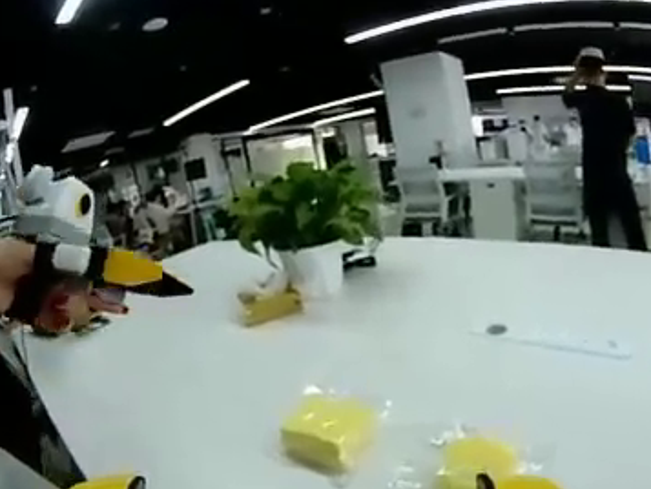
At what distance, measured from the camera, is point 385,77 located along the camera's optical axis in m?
5.630

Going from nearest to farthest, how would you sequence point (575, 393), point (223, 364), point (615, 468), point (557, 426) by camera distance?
1. point (615, 468)
2. point (557, 426)
3. point (575, 393)
4. point (223, 364)

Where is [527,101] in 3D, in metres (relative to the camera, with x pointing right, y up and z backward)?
(3.278, 2.477, -5.406)

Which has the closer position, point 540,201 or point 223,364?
point 223,364

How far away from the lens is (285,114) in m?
5.958

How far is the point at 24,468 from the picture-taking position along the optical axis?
258mm

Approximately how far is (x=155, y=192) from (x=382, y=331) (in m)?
6.072

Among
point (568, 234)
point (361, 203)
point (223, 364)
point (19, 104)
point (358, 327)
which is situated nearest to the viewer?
point (223, 364)

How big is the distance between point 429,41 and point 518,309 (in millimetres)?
5462

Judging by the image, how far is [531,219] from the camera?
9.890ft

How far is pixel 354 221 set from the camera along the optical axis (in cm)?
89.8

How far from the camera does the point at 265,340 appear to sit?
2.435 feet

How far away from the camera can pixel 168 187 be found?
599.2 cm

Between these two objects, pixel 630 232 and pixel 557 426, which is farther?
pixel 630 232

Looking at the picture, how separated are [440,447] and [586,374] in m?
0.256

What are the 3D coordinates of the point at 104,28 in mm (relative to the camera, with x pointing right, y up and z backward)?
(-1884, 2029, -2623)

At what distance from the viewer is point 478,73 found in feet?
18.524

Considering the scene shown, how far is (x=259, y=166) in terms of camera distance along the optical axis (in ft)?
20.286

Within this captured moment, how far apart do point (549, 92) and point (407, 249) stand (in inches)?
229.17

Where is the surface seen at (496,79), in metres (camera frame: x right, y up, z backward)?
(2.830, 2.867, -5.593)

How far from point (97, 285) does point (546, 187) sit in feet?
10.986

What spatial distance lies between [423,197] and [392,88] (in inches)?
109.53

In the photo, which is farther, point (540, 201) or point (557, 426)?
point (540, 201)
